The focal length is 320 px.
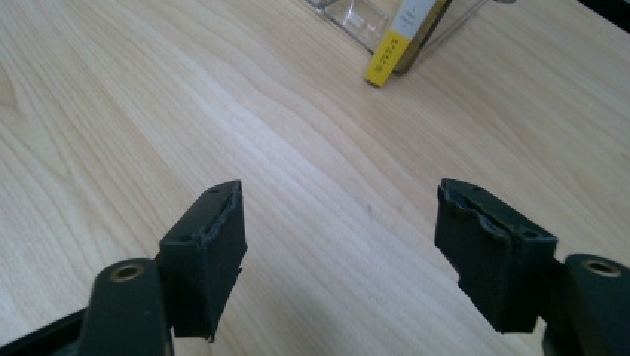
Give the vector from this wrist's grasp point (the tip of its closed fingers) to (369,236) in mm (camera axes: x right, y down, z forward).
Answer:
(20, 22, 54)

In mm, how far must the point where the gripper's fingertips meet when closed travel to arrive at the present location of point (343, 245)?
56

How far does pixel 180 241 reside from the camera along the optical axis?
0.217 feet

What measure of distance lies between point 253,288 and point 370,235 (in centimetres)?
6.5

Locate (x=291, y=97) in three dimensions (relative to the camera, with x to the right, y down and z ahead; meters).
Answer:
(-0.013, -0.051, 0.200)

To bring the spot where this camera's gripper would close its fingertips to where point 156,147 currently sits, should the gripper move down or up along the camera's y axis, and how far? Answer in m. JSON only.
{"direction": "up", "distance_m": 0.024}

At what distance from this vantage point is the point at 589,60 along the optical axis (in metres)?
0.297

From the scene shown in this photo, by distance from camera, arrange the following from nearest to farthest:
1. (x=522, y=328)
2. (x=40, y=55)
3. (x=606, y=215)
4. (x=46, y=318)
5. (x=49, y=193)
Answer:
(x=522, y=328), (x=46, y=318), (x=49, y=193), (x=40, y=55), (x=606, y=215)

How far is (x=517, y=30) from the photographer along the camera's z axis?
296mm

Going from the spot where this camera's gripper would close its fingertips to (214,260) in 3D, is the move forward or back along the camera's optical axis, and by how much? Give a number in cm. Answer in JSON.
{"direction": "back", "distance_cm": 4.0}

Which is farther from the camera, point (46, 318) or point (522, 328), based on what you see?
point (46, 318)

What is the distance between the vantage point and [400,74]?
232 mm

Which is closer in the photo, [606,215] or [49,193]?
[49,193]

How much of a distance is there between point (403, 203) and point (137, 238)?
0.441ft

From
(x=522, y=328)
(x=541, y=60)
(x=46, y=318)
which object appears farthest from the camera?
(x=541, y=60)

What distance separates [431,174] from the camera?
0.642 feet

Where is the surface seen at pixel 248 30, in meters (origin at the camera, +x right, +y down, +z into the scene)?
(-0.044, -0.102, 0.220)

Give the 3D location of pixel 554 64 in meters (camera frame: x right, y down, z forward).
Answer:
(0.213, -0.101, 0.283)

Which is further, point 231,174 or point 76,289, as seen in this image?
point 231,174

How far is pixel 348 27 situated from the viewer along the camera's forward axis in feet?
0.795

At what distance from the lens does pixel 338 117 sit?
0.656 ft

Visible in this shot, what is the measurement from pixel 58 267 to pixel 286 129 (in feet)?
0.404

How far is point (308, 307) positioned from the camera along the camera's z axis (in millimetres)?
144

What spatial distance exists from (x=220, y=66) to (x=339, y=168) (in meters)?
0.098

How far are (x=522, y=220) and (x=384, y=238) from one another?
0.098 m

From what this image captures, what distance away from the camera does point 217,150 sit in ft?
0.562

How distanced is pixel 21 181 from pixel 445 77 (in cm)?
26.1
